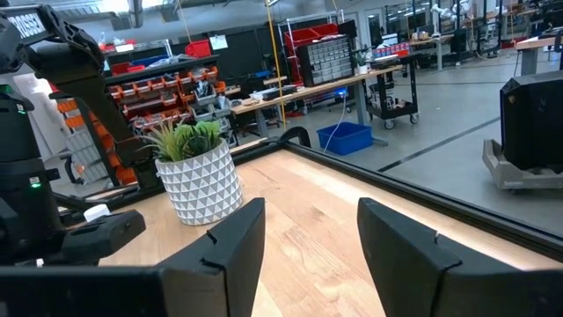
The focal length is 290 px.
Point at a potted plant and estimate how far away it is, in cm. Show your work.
Location: (194, 159)
Edge pixels: (163, 184), (229, 154)
Size in pixels = √((229 − 163)² + (184 − 154)²) = 72 px
Physical size ≈ 12.5 cm
Distance from the camera = focal length × physical size ÷ size in pixels = 290 × 12.5 ÷ 72 = 50.3 cm
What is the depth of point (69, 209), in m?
0.63
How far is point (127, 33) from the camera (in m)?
4.19
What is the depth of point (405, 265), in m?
0.07
